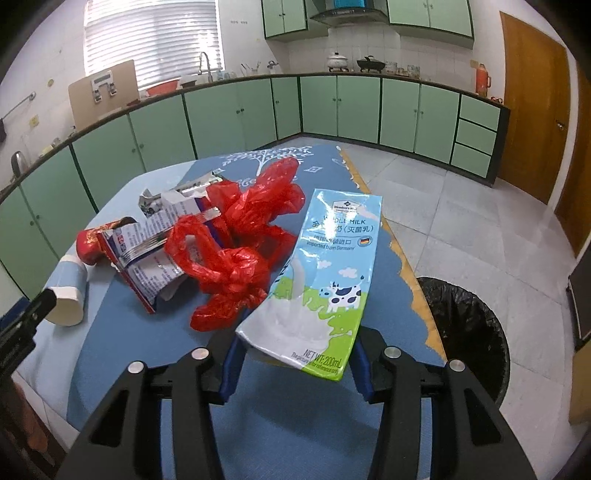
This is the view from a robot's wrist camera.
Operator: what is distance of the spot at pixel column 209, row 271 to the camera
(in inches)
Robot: ~5.6 in
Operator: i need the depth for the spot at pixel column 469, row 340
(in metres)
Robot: ~0.372 m
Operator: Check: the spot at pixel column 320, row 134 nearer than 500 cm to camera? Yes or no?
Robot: yes
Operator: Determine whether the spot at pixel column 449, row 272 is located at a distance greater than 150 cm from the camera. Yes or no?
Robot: no
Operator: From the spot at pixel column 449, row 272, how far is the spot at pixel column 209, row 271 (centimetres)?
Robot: ~99.4 cm
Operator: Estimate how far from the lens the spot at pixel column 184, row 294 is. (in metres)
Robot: ~0.192 m
